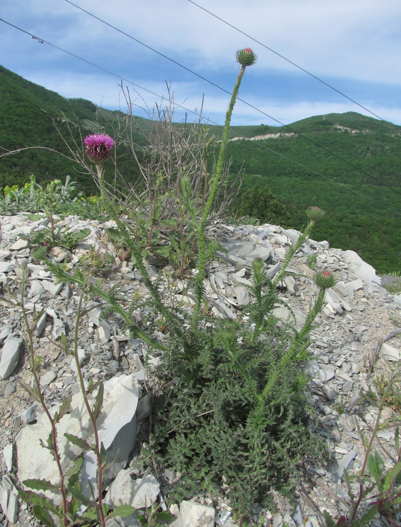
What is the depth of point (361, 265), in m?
1.65
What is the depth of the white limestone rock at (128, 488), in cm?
62.5
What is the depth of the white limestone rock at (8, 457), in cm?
63.1
